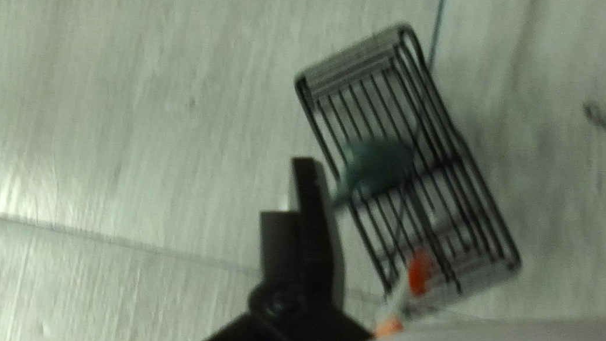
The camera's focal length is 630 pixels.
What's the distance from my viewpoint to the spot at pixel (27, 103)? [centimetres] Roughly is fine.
40 cm, roughly.
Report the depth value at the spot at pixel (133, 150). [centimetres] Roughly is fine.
Looks like 40 cm.
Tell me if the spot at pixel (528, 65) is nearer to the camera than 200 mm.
No
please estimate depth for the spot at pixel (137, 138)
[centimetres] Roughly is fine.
It's about 40 cm away.
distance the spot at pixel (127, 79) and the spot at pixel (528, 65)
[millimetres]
I get 247 mm.
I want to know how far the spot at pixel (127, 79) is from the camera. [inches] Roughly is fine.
Approximately 16 in.
